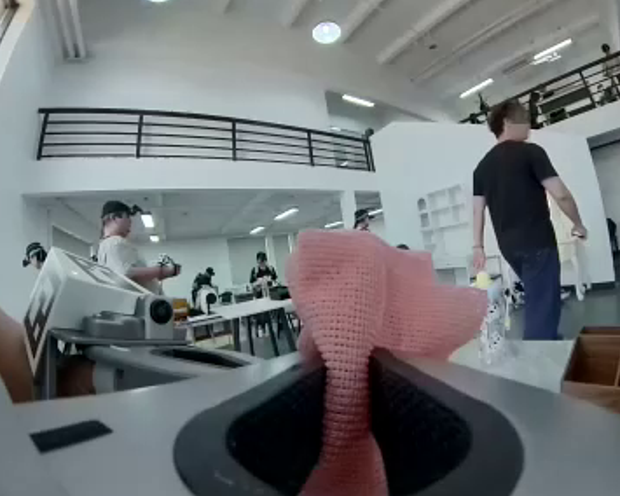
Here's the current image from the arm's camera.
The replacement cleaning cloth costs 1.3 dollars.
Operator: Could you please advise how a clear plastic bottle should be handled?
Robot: Grip it gently and keep it upright.
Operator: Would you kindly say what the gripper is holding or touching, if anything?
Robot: The gripper appears to be holding a pink, textured cloth.
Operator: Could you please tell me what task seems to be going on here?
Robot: Picking up or moving a cloth.
Operator: Which is closer to where the photo was taken from, pixel (269, 238) or pixel (463, 180)?
Robot: pixel (463, 180)
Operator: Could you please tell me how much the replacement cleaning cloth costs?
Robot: 1.3 dollars
Operator: From where this photo was taken, how far away is pixel (226, 75)? Roughly is fine. Don't use digits.
Robot: four hundred ten centimetres
Operator: I'm trying to figure out if the cloth @ (351, 330) or pixel (386, 88) is closer to the camera. Which?
Robot: the cloth @ (351, 330)
